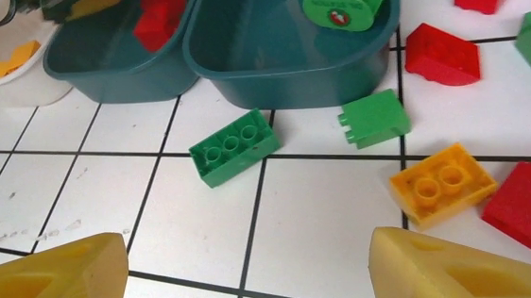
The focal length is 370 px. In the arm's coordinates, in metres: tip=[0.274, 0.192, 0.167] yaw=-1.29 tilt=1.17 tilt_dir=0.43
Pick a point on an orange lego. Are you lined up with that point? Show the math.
Orange lego: at (449, 182)
Where the gripper would land if it went straight down: below the image
Offset right in the image ≈ 0.078 m
Offset up in the image ≈ 0.074 m
Image right, in the arm's axes = (cos(yaw), sin(yaw)) = (cos(-1.29), sin(-1.29)) = (0.277, -0.961)
Image up, in the arm's axes = (-sin(yaw), cos(yaw)) = (0.961, 0.277)
Move = offset right * image right + offset up * image up = 0.078 * (0.277, -0.961) + 0.074 * (0.961, 0.277) = (0.093, -0.054) m
Target = tip + move = (0.274, 0.192) + (0.093, -0.054) = (0.367, 0.138) m
Length of the move = sqrt(0.093^2 + (-0.054)^2) = 0.108 m
Lined up (within 0.02 m)? 0.108 >= 0.02, so no
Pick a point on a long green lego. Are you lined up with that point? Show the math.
Long green lego: at (528, 38)
Where the gripper would land if it went straight down: below the image
Offset right in the image ≈ 0.158 m
Offset up in the image ≈ 0.164 m
Image right, in the arm's axes = (cos(yaw), sin(yaw)) = (cos(-1.29), sin(-1.29)) = (0.277, -0.961)
Image up, in the arm's axes = (-sin(yaw), cos(yaw)) = (0.961, 0.277)
Move = offset right * image right + offset up * image up = 0.158 * (0.277, -0.961) + 0.164 * (0.961, 0.277) = (0.201, -0.106) m
Target = tip + move = (0.274, 0.192) + (0.201, -0.106) = (0.475, 0.086) m
Length of the move = sqrt(0.201^2 + (-0.106)^2) = 0.227 m
Lined up (within 0.02 m)? 0.227 >= 0.02, so no
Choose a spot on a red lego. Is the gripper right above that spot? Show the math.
Red lego: at (438, 57)
Where the gripper would land if it went straight down: below the image
Offset right in the image ≈ 0.099 m
Offset up in the image ≈ 0.160 m
Image right, in the arm's axes = (cos(yaw), sin(yaw)) = (cos(-1.29), sin(-1.29)) = (0.277, -0.961)
Image up, in the arm's axes = (-sin(yaw), cos(yaw)) = (0.961, 0.277)
Move = offset right * image right + offset up * image up = 0.099 * (0.277, -0.961) + 0.160 * (0.961, 0.277) = (0.181, -0.051) m
Target = tip + move = (0.274, 0.192) + (0.181, -0.051) = (0.455, 0.141) m
Length of the move = sqrt(0.181^2 + (-0.051)^2) = 0.188 m
Lined up (within 0.02 m)? 0.188 >= 0.02, so no
